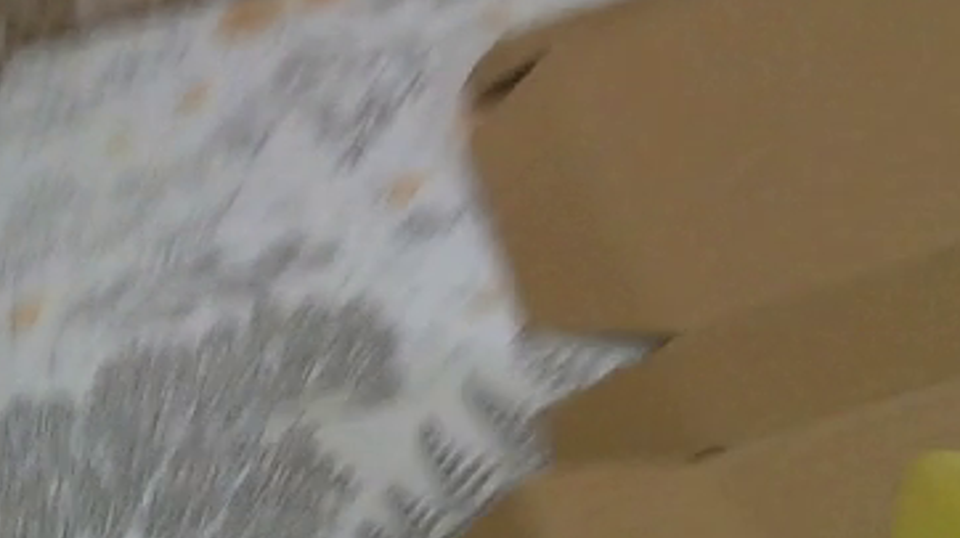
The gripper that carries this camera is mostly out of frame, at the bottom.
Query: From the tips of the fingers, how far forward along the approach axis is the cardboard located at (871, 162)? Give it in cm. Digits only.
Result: 19.1
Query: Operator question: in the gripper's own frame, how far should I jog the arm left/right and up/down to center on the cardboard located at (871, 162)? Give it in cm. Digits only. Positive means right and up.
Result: [14.5, -6.2]
